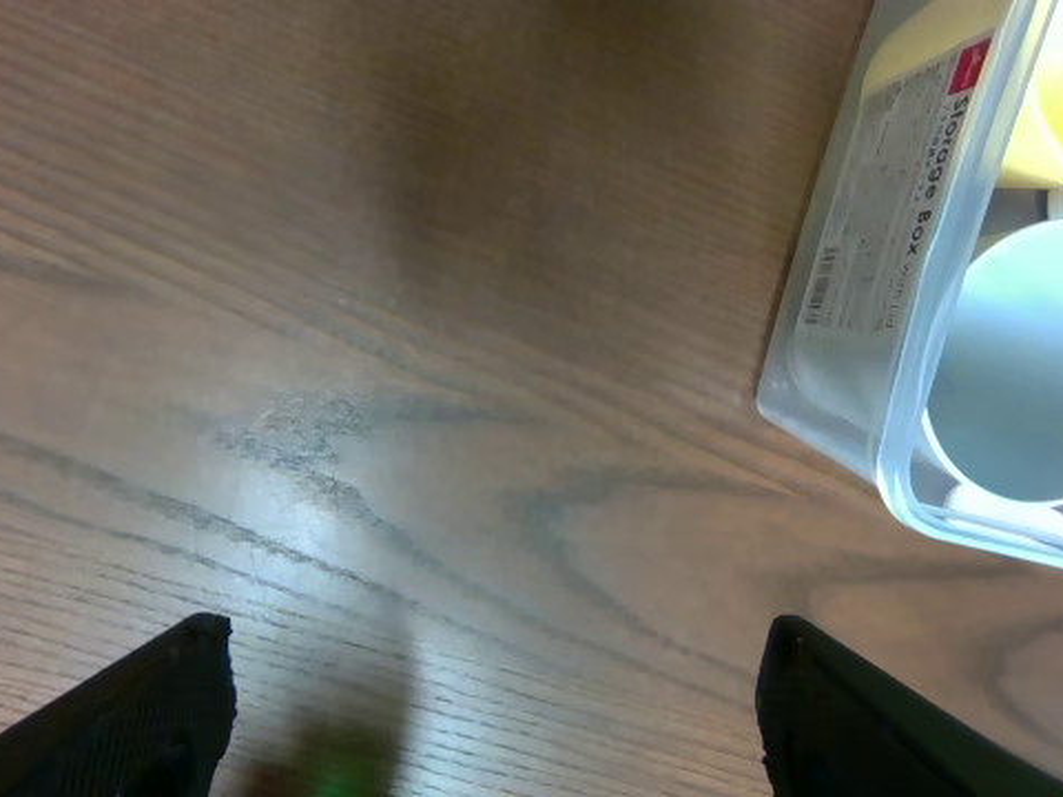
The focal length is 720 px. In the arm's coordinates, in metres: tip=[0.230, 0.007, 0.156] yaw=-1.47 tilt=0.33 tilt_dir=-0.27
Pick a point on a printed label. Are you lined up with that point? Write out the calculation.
Printed label: pixel (886, 209)
Going straight down, the gripper lands at: (427, 422)
Error right in the picture: about 0.125 m
Error up in the picture: about 0.071 m
Picture right, in the arm's axes = (cos(yaw), sin(yaw)) = (cos(-1.47), sin(-1.47)) = (0.101, -0.995)
Picture up, in the arm's axes = (-sin(yaw), cos(yaw)) = (0.995, 0.101)
Move = error right * picture right + error up * picture up = 0.125 * (0.101, -0.995) + 0.071 * (0.995, 0.101) = (0.083, -0.117) m
Goal = tip + move = (0.230, 0.007) + (0.083, -0.117) = (0.313, -0.110) m
Length of the move = sqrt(0.083^2 + (-0.117)^2) = 0.143 m
Lined up (within 0.02 m)? 0.143 >= 0.02, so no
